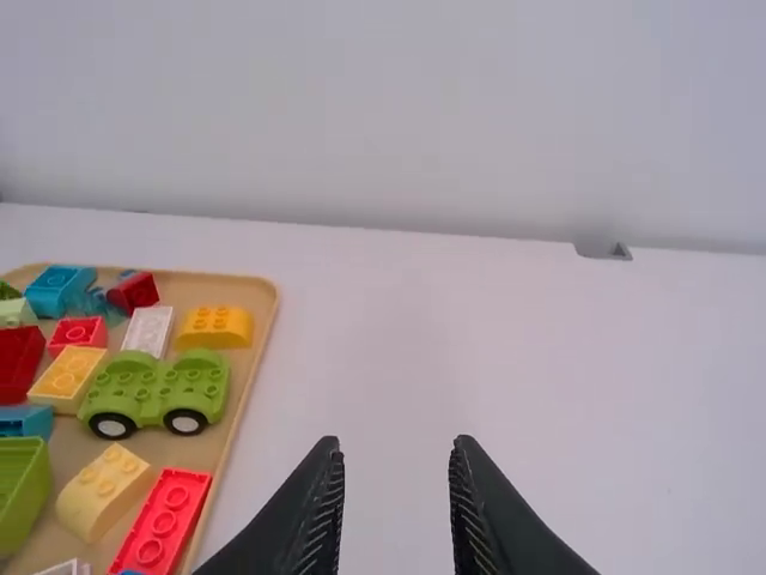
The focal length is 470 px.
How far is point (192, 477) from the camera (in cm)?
29.6
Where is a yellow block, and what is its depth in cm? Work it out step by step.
Position in the image: (216, 326)
Edges: (180, 328), (252, 326)
Size in pixels = √((252 - 180)² + (328 - 326)²) = 72 px
True size ≈ 5.8 cm
Distance from the camera = focal length × true size / size in pixels = 470 × 5.8 / 72 = 37.9 cm
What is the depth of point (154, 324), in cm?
39.7
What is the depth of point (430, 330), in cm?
43.7
